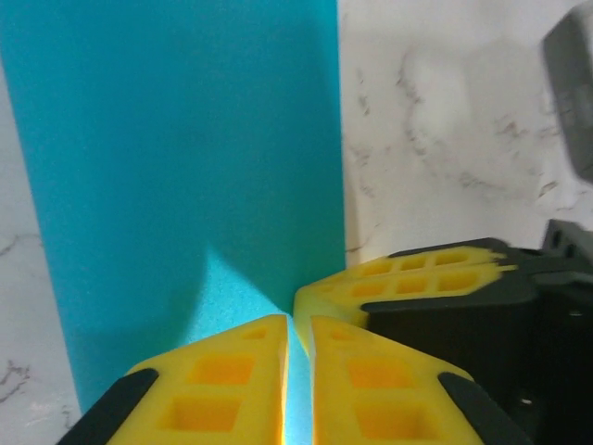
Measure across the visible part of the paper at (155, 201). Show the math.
Real size ≈ 8.9 cm
Opposite edges: (35, 206), (342, 194)
Size in the image = √((342 - 35)² + (206 - 194)²) = 307 px
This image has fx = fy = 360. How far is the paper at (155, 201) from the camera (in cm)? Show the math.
Distance = focal length × real size / size in the image = 360 × 8.9 / 307 = 10.4 cm
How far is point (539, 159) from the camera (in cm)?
17.1
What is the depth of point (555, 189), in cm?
18.2
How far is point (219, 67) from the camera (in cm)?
10.1
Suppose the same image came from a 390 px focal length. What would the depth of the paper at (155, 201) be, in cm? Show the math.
Distance = focal length × real size / size in the image = 390 × 8.9 / 307 = 11.3 cm
